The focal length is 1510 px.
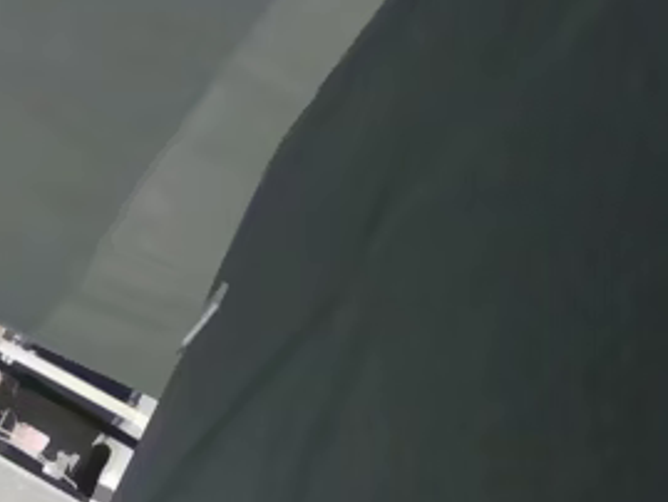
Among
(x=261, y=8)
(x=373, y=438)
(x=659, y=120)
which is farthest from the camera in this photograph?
(x=261, y=8)

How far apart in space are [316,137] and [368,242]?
25.5 centimetres

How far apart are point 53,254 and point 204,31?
0.290 metres

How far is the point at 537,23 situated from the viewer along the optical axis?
478 millimetres

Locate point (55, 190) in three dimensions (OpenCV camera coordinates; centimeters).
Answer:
(-24.3, -5.4, 132.0)

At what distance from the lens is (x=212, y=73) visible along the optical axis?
48.35 inches

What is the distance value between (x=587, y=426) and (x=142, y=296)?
116.4 cm

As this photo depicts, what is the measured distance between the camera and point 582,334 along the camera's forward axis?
0.965ft

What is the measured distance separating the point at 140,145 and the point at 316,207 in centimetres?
66.1

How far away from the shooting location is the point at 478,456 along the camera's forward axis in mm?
304

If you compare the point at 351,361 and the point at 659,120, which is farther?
the point at 351,361

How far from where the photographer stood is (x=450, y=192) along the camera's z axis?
1.478ft

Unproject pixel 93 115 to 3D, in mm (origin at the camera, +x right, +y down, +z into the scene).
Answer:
(-200, -113, 1259)

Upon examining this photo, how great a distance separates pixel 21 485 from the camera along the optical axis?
2447 millimetres

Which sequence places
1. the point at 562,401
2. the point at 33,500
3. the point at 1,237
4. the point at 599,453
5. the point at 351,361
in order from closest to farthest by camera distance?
the point at 599,453 < the point at 562,401 < the point at 351,361 < the point at 1,237 < the point at 33,500

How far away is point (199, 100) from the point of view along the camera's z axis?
1.249 m

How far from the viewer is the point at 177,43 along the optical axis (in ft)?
3.967

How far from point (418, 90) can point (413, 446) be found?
0.263 m

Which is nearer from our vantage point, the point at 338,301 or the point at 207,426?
the point at 338,301

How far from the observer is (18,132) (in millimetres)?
1277

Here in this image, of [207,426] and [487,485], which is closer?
[487,485]

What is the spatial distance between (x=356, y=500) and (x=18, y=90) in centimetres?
94.7

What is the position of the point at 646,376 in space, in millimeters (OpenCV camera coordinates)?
(51, 21, 257)
